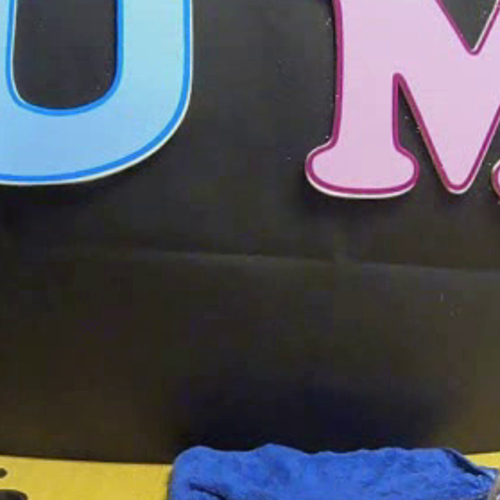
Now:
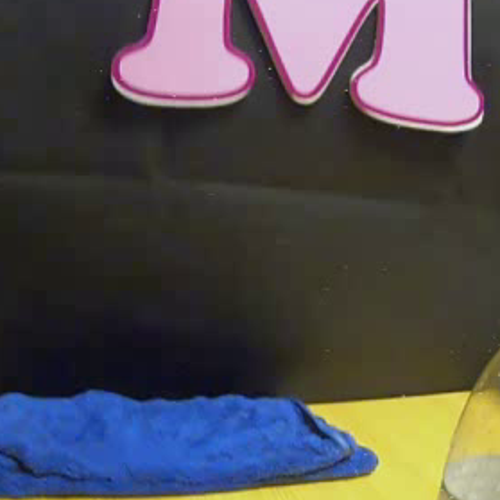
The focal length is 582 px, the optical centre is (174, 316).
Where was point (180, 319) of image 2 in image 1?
[354, 380]
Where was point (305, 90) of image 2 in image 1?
[458, 182]
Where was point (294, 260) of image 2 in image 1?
[450, 328]
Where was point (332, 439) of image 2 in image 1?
[486, 476]
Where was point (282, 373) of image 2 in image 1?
[432, 428]
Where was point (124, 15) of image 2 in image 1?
[309, 114]
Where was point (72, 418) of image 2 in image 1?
[258, 465]
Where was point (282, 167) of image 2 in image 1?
[440, 248]
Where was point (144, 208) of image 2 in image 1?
[330, 284]
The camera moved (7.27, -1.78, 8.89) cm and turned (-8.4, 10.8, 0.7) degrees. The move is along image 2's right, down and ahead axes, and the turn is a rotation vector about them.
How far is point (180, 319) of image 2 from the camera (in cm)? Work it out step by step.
In image 1: (354, 380)
Lens distortion: too large to triangulate
Depth ≈ 55.2 cm
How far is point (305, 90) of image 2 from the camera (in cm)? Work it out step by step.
In image 1: (458, 182)
Lens distortion: too large to triangulate
Depth ≈ 45.7 cm
